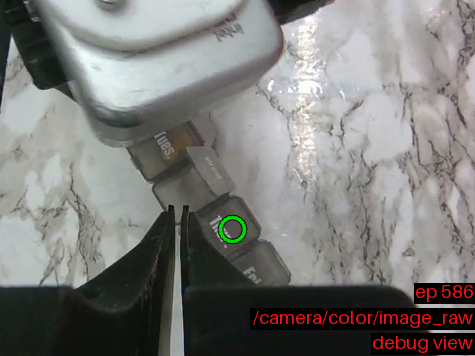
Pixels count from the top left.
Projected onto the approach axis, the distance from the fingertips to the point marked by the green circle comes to 3.0 cm.
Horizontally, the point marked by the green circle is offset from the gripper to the right.
